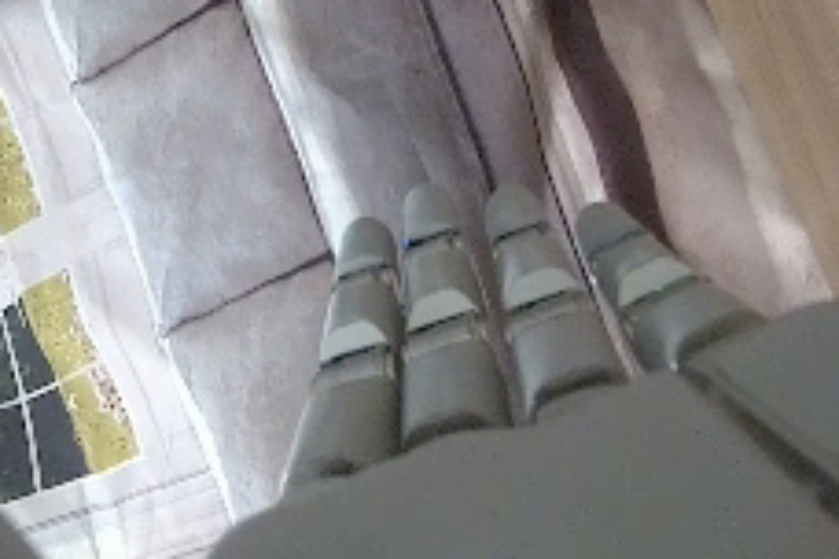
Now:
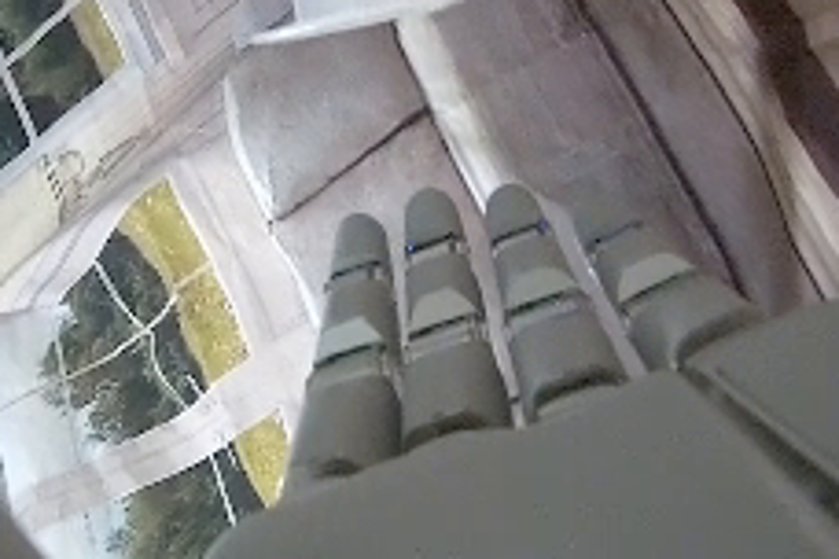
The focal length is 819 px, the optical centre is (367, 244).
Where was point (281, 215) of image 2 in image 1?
[85, 77]
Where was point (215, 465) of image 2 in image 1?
[3, 320]
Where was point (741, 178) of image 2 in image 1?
[508, 98]
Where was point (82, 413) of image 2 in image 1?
out of view
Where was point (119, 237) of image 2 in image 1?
out of view
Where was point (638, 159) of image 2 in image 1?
[421, 68]
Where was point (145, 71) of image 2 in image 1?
out of view
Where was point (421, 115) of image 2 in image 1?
out of view
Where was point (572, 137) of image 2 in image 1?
[365, 39]
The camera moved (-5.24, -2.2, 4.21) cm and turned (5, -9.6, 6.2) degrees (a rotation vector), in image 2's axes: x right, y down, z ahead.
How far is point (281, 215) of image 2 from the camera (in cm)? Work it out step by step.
Match in image 1: (85, 77)
Lens distortion: small, but non-square pixels can throw off triangulation
Depth ~ 62.7 cm
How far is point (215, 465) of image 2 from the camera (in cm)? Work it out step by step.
Match in image 1: (3, 320)
Lens distortion: small, but non-square pixels can throw off triangulation
Depth ~ 71.7 cm
